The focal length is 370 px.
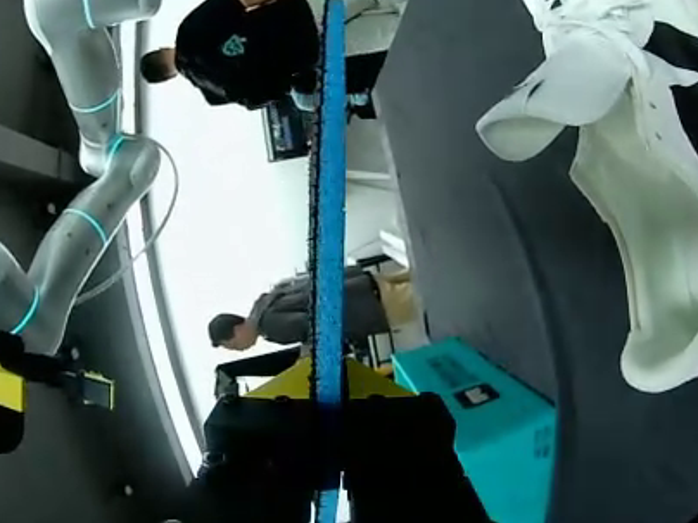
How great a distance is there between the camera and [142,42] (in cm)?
291.8

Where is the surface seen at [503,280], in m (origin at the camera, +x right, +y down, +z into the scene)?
(0.219, 0.031, 0.485)

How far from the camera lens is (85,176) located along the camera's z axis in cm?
264.5

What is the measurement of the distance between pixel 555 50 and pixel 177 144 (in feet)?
11.57

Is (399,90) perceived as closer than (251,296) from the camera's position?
Yes

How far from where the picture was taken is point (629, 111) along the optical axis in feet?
0.40

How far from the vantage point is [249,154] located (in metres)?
3.13

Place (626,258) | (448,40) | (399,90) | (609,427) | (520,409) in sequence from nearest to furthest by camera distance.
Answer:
(626,258) < (609,427) < (520,409) < (448,40) < (399,90)

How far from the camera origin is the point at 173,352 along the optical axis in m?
3.19

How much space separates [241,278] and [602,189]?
3.25 m

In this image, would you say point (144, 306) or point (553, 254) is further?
point (144, 306)

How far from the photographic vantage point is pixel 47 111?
232.3cm

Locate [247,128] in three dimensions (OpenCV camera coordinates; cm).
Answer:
(-92.8, -121.1, 310.3)

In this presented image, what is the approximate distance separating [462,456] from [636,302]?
282 mm

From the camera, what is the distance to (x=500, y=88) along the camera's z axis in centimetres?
37.1

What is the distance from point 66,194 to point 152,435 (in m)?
2.40

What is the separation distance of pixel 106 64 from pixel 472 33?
19.27 inches

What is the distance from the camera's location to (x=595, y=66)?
11.7cm

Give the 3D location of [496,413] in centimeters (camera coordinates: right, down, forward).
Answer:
(19.0, 19.9, 41.6)

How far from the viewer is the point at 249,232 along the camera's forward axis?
3180 mm

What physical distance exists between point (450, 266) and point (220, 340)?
1458 millimetres

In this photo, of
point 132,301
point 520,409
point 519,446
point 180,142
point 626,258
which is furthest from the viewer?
point 180,142

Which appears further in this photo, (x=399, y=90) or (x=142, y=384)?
(x=142, y=384)
